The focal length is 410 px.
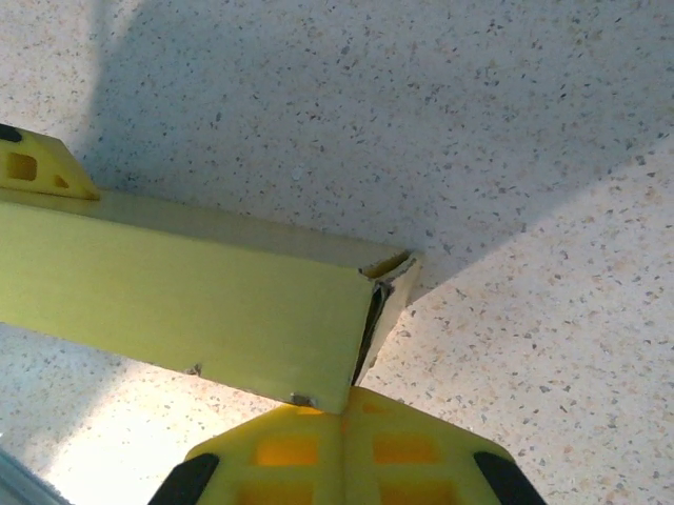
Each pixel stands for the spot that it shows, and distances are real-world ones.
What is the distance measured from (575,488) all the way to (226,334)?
0.662 feet

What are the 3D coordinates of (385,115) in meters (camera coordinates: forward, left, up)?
(0.218, -0.025, 0.075)

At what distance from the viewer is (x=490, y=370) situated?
205mm

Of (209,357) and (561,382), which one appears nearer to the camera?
(209,357)

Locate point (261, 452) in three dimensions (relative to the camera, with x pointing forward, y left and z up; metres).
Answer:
(0.070, 0.013, -0.033)

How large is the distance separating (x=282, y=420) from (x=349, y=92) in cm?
19.2

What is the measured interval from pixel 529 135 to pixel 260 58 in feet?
0.509

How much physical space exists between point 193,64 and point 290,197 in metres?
0.108

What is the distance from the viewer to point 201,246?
3.15 inches

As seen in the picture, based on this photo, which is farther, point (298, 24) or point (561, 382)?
point (298, 24)

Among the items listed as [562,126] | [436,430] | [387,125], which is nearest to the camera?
[436,430]

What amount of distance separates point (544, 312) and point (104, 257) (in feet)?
0.612

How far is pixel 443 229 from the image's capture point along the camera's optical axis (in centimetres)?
21.0

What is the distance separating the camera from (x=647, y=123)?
0.594 feet

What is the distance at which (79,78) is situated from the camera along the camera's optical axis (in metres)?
0.285

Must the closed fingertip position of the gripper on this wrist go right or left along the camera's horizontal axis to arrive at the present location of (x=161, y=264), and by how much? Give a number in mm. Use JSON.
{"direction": "left", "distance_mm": 37}

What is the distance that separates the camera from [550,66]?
19.2 cm

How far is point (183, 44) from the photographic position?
0.257m

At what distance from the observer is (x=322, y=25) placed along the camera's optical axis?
8.96 inches

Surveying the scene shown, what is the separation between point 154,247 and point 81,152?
10.19 inches

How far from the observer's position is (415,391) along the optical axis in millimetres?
217

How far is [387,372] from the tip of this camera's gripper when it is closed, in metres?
0.134

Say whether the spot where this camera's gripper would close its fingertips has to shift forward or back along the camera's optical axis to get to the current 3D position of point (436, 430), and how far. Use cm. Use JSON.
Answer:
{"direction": "back", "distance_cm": 2.3}

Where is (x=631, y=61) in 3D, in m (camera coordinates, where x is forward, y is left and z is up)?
(0.182, -0.131, 0.087)

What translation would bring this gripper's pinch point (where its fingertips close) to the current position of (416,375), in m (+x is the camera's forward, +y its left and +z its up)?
(0.124, -0.040, -0.028)

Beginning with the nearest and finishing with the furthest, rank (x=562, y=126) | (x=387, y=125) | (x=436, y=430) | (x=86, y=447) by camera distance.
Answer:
(x=436, y=430), (x=562, y=126), (x=387, y=125), (x=86, y=447)

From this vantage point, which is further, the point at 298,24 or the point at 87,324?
the point at 298,24
